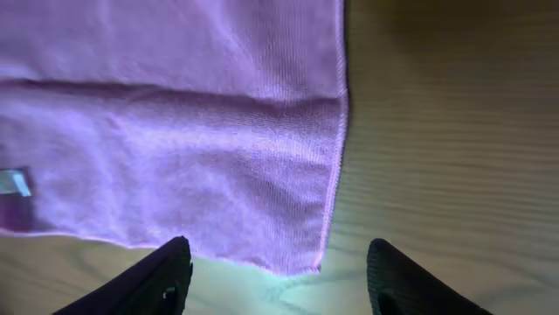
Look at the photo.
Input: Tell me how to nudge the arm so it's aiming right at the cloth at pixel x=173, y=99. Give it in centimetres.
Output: left 7.4, up 2.5
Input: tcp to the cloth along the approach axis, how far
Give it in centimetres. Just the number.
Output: 12.7
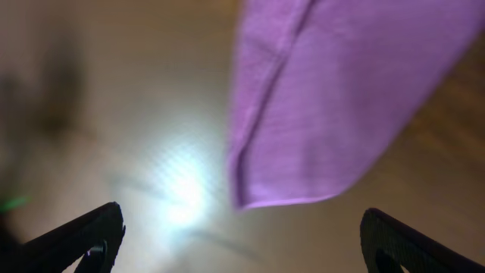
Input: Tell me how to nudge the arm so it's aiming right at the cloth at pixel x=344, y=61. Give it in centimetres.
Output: right 9.0, up 4.1
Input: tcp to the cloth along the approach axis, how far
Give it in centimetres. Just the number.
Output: 15.1
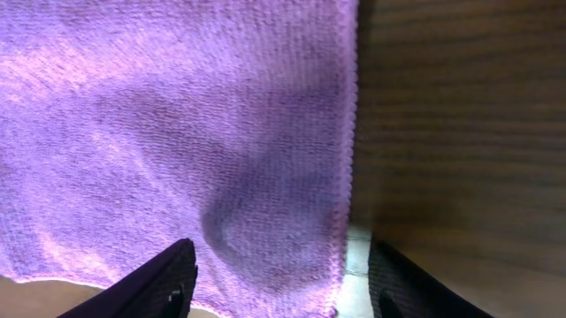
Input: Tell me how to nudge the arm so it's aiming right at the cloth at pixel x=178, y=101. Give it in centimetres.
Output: left 3.7, up 4.7
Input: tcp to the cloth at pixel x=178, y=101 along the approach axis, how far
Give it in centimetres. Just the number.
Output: 3.0
